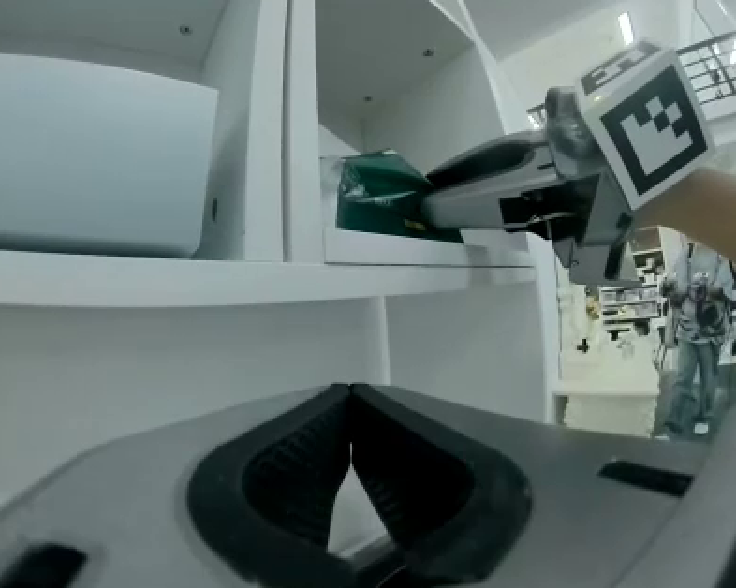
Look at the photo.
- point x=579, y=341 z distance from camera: 124.6 cm
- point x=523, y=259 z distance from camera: 26.2 cm
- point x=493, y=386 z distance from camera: 33.7 cm
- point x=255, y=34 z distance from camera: 9.2 cm
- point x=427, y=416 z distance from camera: 8.7 cm
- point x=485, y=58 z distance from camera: 28.5 cm
